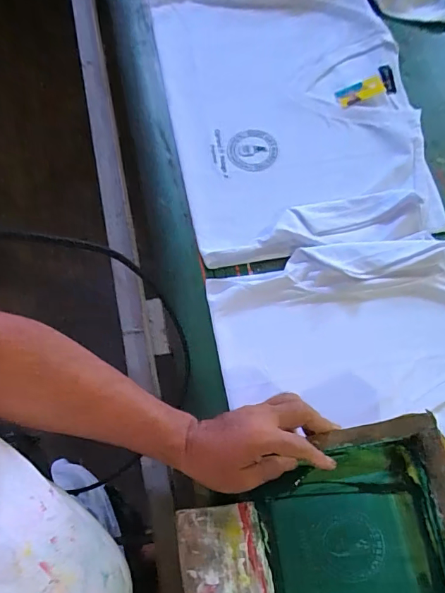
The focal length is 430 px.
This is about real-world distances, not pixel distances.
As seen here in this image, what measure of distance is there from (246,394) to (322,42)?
58.0 cm

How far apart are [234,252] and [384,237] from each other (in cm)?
20.7

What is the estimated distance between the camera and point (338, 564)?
41.2 cm

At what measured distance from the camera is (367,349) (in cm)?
55.8

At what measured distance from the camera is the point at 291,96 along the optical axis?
2.487 ft

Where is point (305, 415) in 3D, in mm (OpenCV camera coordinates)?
(86, 126, 428)

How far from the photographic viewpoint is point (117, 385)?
0.431m

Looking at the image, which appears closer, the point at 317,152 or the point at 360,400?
the point at 360,400

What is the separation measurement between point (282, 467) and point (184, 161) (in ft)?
1.570

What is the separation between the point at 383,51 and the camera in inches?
30.85

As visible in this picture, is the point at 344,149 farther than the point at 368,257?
Yes

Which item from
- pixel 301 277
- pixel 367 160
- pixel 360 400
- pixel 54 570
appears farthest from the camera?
pixel 367 160

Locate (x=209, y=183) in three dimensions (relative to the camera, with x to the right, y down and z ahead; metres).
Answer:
(-0.017, -0.149, 0.698)

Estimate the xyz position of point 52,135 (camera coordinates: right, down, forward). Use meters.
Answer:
(-0.518, -0.455, 1.507)

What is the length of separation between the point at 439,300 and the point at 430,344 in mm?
64

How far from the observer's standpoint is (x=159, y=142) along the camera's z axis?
2.401ft

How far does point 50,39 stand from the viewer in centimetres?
129.3

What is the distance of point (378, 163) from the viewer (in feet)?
2.262

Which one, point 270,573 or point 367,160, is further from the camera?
point 367,160

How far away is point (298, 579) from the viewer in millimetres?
414

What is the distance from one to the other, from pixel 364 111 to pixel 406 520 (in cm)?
59.3

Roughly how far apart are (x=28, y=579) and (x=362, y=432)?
0.334 metres

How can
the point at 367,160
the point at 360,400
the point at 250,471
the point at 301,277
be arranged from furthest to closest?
the point at 367,160, the point at 301,277, the point at 360,400, the point at 250,471
